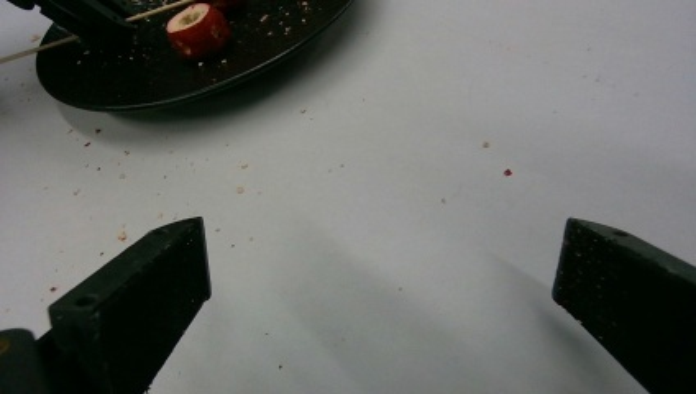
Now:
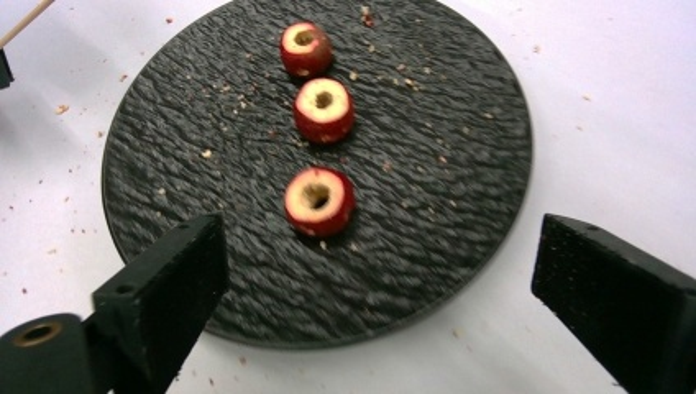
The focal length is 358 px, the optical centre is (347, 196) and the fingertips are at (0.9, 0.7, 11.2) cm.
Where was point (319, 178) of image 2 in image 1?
[194, 9]
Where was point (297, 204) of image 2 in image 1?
[175, 26]
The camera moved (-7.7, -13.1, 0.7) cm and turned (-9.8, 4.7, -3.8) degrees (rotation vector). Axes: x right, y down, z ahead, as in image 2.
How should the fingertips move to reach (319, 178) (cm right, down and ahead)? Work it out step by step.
Match in image 1: (194, 9)
Lens distortion: small
Corrected for the turn = (194, 9) rotated by (9.8, -4.7, 3.8) degrees = (154, -101)
Parallax in y = -101 - 178 = -279 px
Pixels from centre = -101 - 196 = -297 px
Depth = (focal length * move down - pixels from centre * move ahead) / parallax = (358 * (-13.1) - (-297) * 0.7) / (-279) = (-4689.8 - (-207.9)) / (-279) = -4481.9 / (-279) = 16.1 cm
Right of the camera = (x - centre x) * depth / focal length = (319 - 347) * 16.1 / 358 = -1.3 cm
Down from the camera = (y - centre y) * depth / focal length = (178 - 196) * 16.1 / 358 = -0.8 cm
Offset = (right, down, depth) - fingertips = (-1.3, -0.8, 16.1) - (0.9, 0.7, 11.2) = (-2.2, -1.5, 4.9) cm
Between the fingers? no
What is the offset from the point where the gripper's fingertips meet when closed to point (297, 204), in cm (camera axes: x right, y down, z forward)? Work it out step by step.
Match in image 1: (175, 26)
Lens distortion: small
Corrected for the turn = (175, 26) rotated by (9.8, -4.7, 3.8) degrees = (131, -82)
Parallax in y = -82 - 204 = -286 px
Pixels from centre = -82 - 196 = -278 px
Depth = (focal length * move down - pixels from centre * move ahead) / parallax = (358 * (-13.1) - (-278) * 0.7) / (-286) = (-4689.8 - (-194.6)) / (-286) = -4495.2 / (-286) = 15.7 cm
Right of the camera = (x - centre x) * depth / focal length = (297 - 347) * 15.7 / 358 = -2.2 cm
Down from the camera = (y - centre y) * depth / focal length = (204 - 196) * 15.7 / 358 = 0.4 cm
Offset = (right, down, depth) - fingertips = (-2.2, 0.4, 15.7) - (0.9, 0.7, 11.2) = (-3.1, -0.3, 4.5) cm
Between the fingers? no
